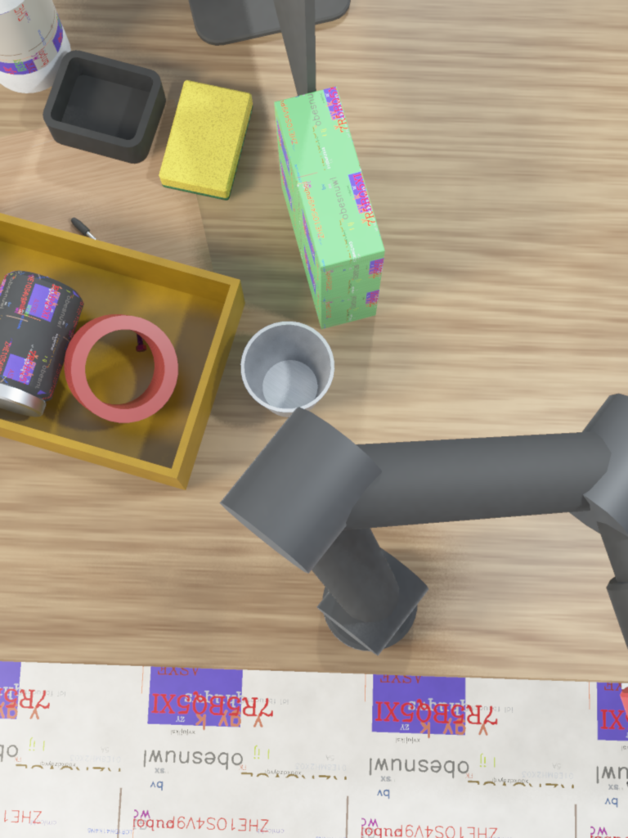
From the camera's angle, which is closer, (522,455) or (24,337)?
(522,455)

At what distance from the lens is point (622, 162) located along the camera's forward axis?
1.259m

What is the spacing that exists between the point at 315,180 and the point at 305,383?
23.4 cm

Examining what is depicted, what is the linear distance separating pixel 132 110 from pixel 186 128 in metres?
0.073

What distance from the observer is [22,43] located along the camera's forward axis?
3.894ft

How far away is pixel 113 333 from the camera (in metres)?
1.222

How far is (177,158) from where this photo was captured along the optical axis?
1234 mm

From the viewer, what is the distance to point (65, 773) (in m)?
1.775

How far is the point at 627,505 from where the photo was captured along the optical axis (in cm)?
77.1

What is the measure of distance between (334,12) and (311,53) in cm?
30.1

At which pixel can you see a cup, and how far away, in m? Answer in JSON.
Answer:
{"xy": [287, 367], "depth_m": 1.213}

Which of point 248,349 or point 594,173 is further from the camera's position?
point 594,173

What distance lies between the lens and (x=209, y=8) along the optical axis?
1287 mm

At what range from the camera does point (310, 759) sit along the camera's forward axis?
1776mm

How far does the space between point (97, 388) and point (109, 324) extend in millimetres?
97

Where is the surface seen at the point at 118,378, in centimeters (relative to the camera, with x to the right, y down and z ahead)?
(-19.5, -4.1, 121.3)

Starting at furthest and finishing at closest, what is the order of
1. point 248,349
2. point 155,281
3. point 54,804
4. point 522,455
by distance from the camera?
1. point 54,804
2. point 155,281
3. point 248,349
4. point 522,455

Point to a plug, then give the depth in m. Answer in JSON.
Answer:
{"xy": [82, 227], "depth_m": 1.239}

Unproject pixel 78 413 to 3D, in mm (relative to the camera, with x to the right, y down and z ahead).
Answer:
(-235, -5, 1206)
